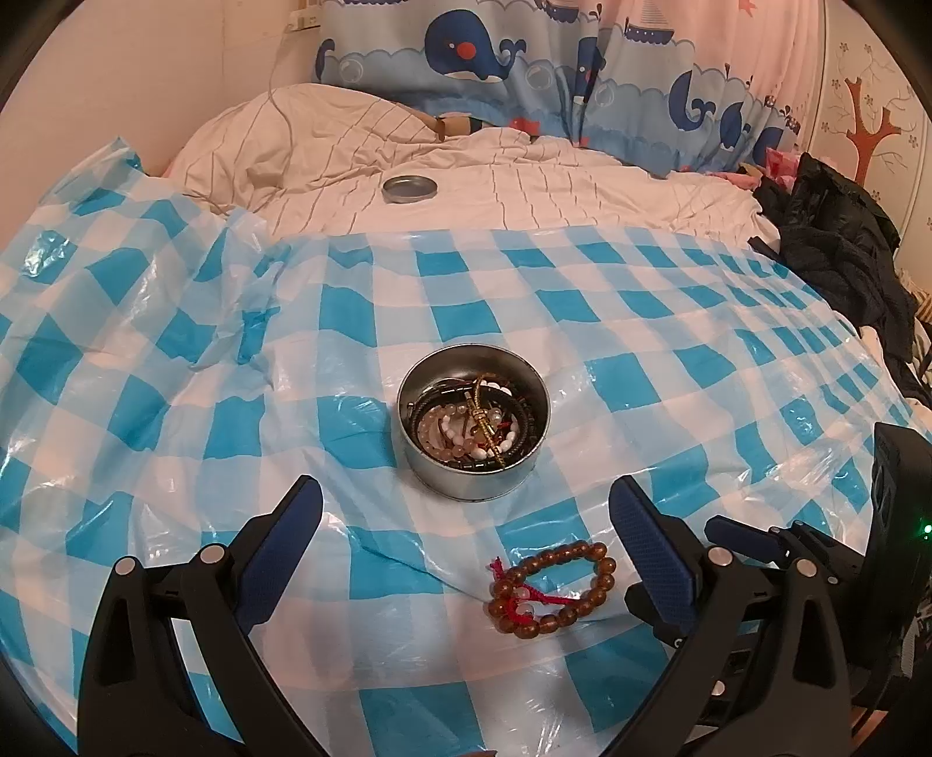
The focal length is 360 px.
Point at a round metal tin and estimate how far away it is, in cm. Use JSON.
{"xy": [473, 473], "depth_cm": 19.4}
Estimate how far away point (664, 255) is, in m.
0.481
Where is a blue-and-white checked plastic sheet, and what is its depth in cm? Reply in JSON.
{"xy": [612, 326], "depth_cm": 33.8}
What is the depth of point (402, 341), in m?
0.308
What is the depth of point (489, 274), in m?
0.396
